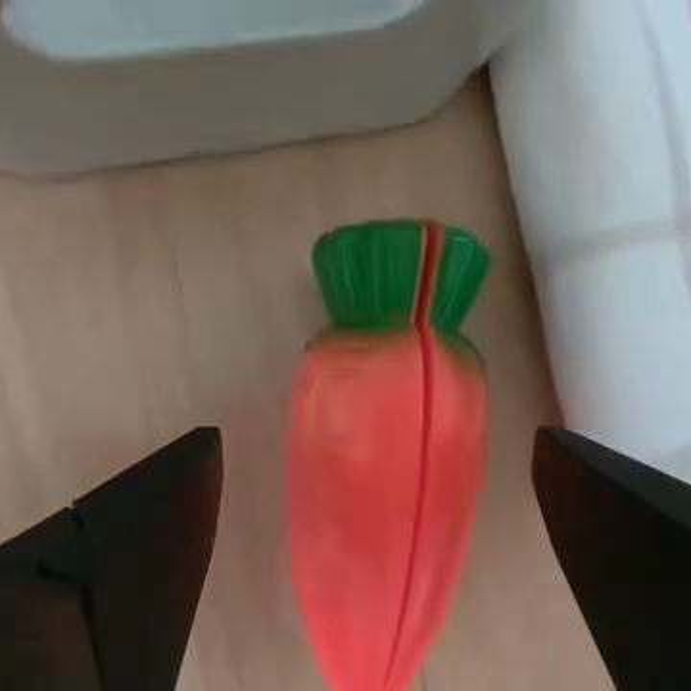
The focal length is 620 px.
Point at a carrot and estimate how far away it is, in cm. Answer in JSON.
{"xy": [390, 482], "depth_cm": 10.2}
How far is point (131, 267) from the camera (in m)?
0.134
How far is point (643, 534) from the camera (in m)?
0.076
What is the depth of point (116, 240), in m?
0.134
